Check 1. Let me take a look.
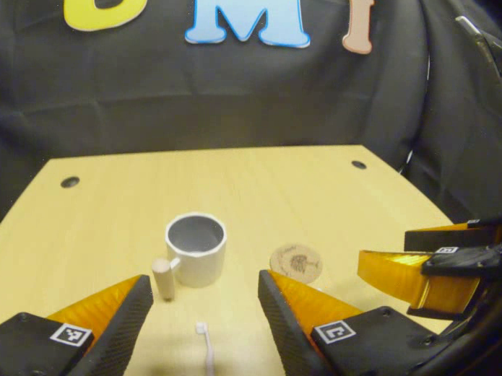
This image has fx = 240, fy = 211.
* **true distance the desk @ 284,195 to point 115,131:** 56.7 cm
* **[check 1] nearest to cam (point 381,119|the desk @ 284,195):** The desk @ 284,195
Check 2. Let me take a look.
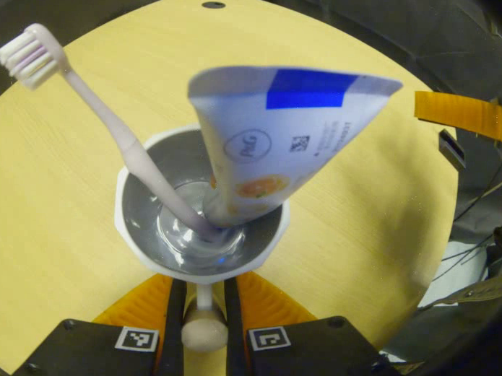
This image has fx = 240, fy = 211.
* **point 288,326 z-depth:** 7.7 cm
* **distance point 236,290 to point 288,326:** 4.0 cm
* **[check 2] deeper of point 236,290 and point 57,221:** Point 57,221
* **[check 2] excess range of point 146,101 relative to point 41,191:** 6.9 cm
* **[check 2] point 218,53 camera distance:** 29.9 cm
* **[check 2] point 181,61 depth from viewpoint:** 28.1 cm
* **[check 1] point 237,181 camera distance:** 56.6 cm
